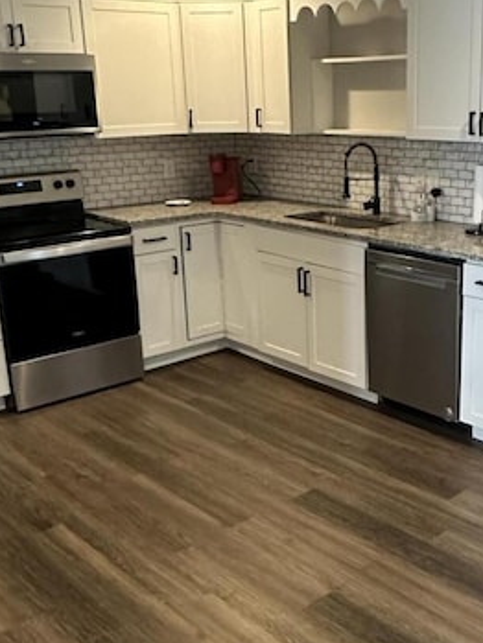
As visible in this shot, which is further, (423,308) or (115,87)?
(115,87)

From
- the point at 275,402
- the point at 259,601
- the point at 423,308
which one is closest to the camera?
the point at 259,601

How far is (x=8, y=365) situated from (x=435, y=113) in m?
2.64

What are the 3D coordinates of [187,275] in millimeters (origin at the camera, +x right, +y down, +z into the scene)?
(-322, -289, 5128)

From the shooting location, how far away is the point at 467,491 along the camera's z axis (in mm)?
3396

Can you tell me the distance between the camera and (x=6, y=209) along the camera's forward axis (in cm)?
489

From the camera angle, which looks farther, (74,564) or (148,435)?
(148,435)

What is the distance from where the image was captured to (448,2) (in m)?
3.81

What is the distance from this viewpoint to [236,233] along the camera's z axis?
510 centimetres

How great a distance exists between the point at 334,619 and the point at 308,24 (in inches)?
140

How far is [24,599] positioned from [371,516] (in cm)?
134

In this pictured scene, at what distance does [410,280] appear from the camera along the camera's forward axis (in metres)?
3.90

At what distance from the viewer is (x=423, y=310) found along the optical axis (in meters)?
3.87

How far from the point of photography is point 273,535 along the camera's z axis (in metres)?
3.18

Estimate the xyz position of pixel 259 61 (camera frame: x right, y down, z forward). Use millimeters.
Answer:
(127, -1621, 5024)

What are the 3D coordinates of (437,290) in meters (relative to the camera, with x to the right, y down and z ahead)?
(0.95, -0.15, 3.77)

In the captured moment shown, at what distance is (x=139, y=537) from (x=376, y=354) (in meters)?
1.62

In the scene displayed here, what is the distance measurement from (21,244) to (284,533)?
2.20 m

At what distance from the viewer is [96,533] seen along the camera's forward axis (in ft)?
10.8

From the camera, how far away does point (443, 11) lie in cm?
384

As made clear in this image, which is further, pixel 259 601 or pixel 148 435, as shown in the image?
pixel 148 435

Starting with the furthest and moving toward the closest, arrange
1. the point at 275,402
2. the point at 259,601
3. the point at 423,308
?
the point at 275,402
the point at 423,308
the point at 259,601

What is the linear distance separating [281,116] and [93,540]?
2.85 m
